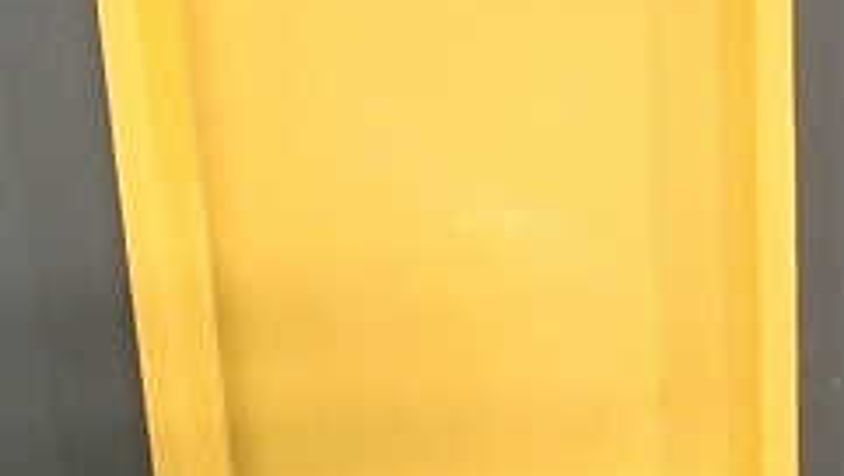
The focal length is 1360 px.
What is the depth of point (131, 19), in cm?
51.8
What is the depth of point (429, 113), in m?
0.554
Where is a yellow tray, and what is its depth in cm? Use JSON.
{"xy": [453, 64], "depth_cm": 54.9}
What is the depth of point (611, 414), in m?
0.580
